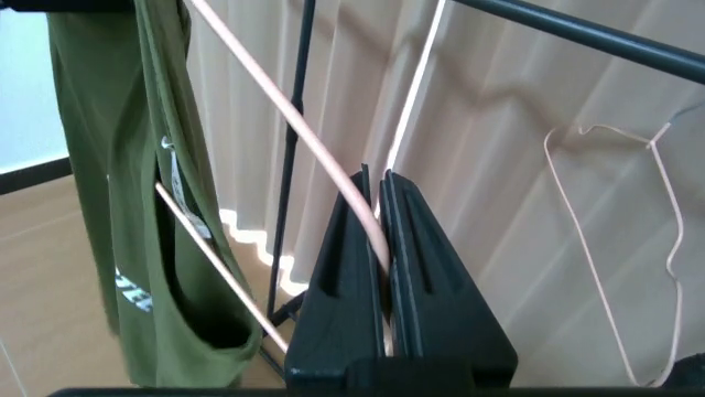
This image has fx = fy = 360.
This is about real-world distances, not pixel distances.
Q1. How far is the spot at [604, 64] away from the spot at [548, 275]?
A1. ~39.7 centimeters

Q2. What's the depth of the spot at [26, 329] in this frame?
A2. ~109.1 centimeters

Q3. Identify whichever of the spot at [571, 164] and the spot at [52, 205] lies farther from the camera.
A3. the spot at [52, 205]

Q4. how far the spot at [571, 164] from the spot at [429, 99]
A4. ~26.4 centimeters

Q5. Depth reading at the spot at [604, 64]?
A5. ~48.9 centimeters

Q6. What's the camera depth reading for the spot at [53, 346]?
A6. ~106.3 centimeters

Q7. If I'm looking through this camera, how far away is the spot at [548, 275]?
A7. ~69.8 centimeters

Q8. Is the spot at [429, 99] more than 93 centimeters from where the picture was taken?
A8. nope

